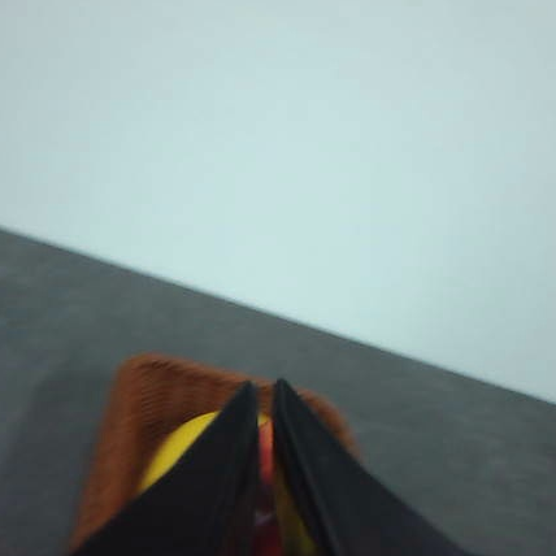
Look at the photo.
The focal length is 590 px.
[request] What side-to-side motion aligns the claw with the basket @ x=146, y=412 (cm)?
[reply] My estimate is 9.8 cm to the left.
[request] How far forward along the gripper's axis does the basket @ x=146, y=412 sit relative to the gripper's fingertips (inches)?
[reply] The basket @ x=146, y=412 is 11.8 in ahead.
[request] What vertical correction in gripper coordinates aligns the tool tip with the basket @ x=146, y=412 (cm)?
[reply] Shift 21.6 cm down.
